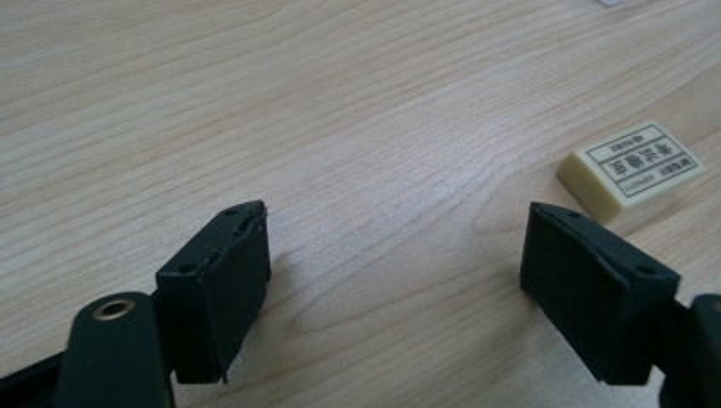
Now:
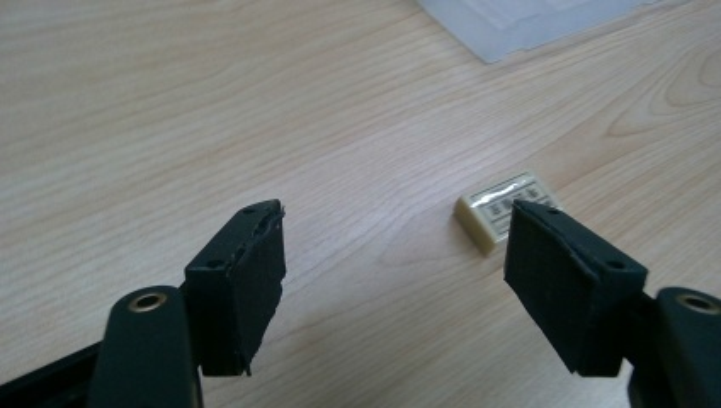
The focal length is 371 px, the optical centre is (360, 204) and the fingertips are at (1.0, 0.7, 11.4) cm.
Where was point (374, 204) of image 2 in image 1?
[460, 162]
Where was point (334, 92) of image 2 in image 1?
[402, 36]
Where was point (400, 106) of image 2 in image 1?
[481, 52]
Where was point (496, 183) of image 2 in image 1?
[617, 137]
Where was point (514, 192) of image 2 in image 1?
[640, 148]
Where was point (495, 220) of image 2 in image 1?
[621, 179]
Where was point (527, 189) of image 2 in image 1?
[658, 144]
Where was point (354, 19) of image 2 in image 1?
out of view
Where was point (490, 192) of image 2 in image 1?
[610, 147]
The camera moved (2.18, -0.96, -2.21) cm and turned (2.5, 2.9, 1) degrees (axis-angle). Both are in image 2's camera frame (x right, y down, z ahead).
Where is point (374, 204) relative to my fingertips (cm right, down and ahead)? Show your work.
Match in image 1: (460, 162)
Lens distortion: small
Without the rotation = (460, 162) rotated by (-2.5, -2.9, -1) degrees = (439, 177)
Parallax in x = 439 - 374 = 65 px
Pixels from centre = 439 - 360 = 79 px
Depth = (focal length * move right - pixels from centre * move ahead) / parallax = (371 * 2.18 - 79 * (-2.21)) / 65 = (808.78 - (-174.59)) / 65 = 983.37 / 65 = 15.1 cm
Right of the camera = (x - centre x) * depth / focal length = (374 - 360) * 15.1 / 371 = 0.6 cm
Down from the camera = (y - centre y) * depth / focal length = (204 - 204) * 15.1 / 371 = 0.0 cm
From the fingertips = (right, down, depth) - fingertips = (0.6, 0.0, 15.1) - (1.0, 0.7, 11.4) = (-0.4, -0.7, 3.7) cm
Between the fingers? no
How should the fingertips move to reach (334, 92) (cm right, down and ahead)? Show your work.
Match in image 1: (402, 36)
Lens distortion: small
Without the rotation = (402, 36) rotated by (-2.5, -2.9, -1) degrees = (380, 55)
Parallax in x = 380 - 334 = 46 px
Pixels from centre = 380 - 360 = 20 px
Depth = (focal length * move right - pixels from centre * move ahead) / parallax = (371 * 2.18 - 20 * (-2.21)) / 46 = (808.78 - (-44.2)) / 46 = 852.98 / 46 = 18.5 cm
Right of the camera = (x - centre x) * depth / focal length = (334 - 360) * 18.5 / 371 = -1.3 cm
Down from the camera = (y - centre y) * depth / focal length = (92 - 204) * 18.5 / 371 = -5.6 cm
From the fingertips = (right, down, depth) - fingertips = (-1.3, -5.6, 18.5) - (1.0, 0.7, 11.4) = (-2.3, -6.3, 7.1) cm
Between the fingers? no
